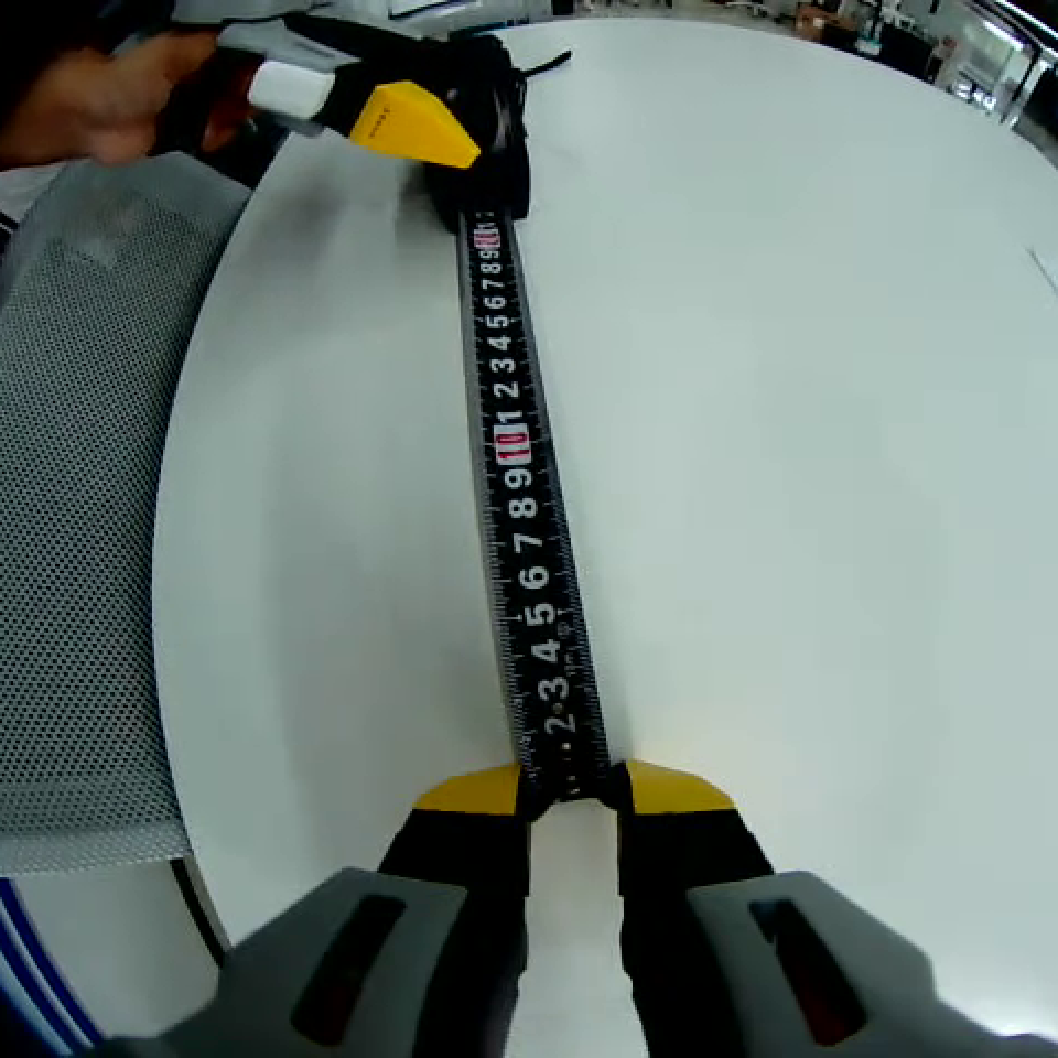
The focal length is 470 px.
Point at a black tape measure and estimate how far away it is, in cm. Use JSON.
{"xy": [538, 622], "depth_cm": 11.9}
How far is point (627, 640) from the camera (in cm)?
13.6
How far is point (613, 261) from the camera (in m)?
0.165
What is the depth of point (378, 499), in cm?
14.8
